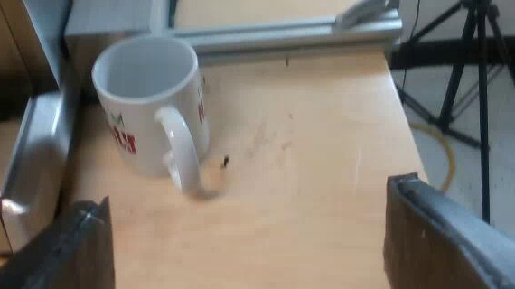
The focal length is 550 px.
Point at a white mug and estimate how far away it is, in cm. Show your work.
Location: (146, 76)
Edge pixels: (139, 36), (162, 173)
Span in pixels = sqrt((162 - 139)^2 + (173 - 36)^2) = 139 px
Real span: about 11.6 cm
Depth = focal length * real span / span in pixels = 550 * 11.6 / 139 = 45.9 cm
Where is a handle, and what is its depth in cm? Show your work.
Location: (181, 161)
Edge pixels: (169, 106), (187, 192)
Span in pixels = sqrt((187 - 169)^2 + (192 - 106)^2) = 88 px
Real span: about 6.8 cm
Depth = focal length * real span / span in pixels = 550 * 6.8 / 88 = 42.5 cm
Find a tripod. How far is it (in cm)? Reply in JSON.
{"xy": [480, 7], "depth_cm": 119.7}
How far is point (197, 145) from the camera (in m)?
0.462
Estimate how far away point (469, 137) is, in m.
1.388
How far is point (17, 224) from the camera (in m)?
0.393
